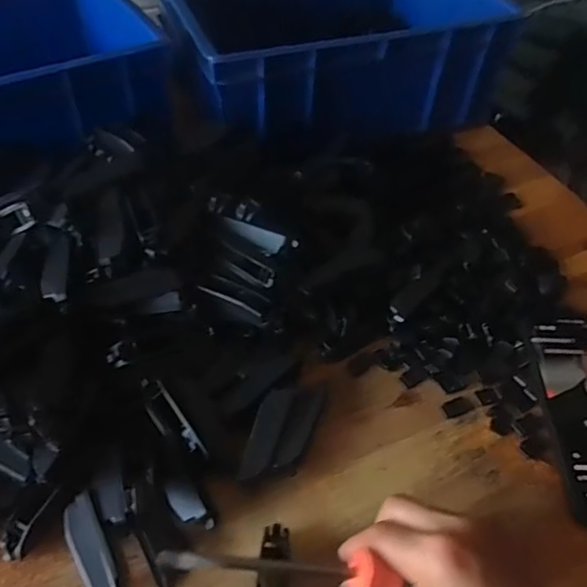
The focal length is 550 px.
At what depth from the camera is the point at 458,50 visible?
1.822 ft

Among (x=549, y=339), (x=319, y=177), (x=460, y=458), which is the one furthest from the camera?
(x=319, y=177)

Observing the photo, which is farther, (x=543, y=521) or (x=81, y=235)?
(x=81, y=235)

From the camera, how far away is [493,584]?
248mm

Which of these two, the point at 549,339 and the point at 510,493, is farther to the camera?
the point at 549,339

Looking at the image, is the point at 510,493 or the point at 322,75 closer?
the point at 510,493

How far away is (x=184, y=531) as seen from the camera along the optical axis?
32.9 cm

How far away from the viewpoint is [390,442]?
385mm

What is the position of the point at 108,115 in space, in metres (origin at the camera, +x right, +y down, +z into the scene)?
(-0.165, -0.159, 0.499)

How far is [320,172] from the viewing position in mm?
479

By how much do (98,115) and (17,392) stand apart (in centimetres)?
27.4

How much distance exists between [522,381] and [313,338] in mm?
162

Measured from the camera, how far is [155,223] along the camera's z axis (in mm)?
384

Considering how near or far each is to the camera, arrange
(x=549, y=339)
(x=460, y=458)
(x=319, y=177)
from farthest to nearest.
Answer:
1. (x=319, y=177)
2. (x=549, y=339)
3. (x=460, y=458)

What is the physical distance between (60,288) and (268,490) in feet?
0.63

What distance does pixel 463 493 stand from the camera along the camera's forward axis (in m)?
0.36

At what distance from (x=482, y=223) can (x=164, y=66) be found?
327 millimetres

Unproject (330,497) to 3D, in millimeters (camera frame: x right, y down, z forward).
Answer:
(24, 133, 358)

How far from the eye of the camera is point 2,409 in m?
0.32

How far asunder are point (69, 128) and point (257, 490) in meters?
0.35

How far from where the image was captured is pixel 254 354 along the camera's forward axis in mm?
414

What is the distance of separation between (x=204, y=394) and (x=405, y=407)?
14.6 centimetres

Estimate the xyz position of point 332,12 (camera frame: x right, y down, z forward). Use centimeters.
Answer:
(5.0, -36.2, 71.2)
